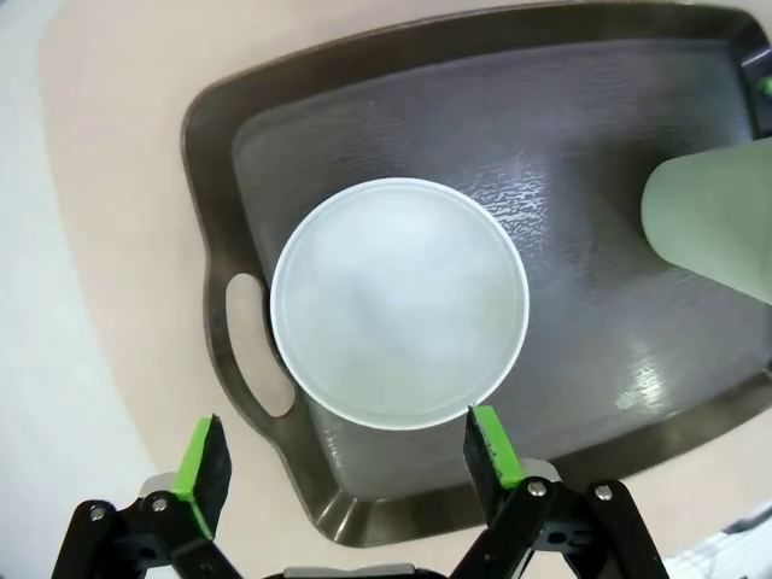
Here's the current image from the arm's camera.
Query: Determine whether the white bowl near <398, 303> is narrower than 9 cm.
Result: No.
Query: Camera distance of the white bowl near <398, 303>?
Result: 0.222 m.
